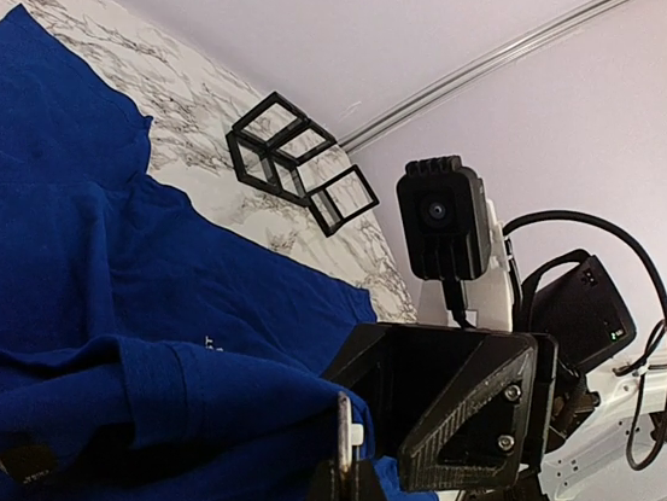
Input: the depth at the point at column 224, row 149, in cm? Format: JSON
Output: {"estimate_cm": 44.2}
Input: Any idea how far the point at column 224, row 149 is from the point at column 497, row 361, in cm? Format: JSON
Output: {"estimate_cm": 38.8}
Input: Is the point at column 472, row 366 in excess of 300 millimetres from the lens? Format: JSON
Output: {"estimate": false}
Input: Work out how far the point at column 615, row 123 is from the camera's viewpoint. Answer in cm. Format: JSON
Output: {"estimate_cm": 67.2}
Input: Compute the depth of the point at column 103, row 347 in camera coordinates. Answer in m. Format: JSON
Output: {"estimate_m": 0.094}
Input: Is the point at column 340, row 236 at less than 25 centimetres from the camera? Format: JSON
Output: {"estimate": false}
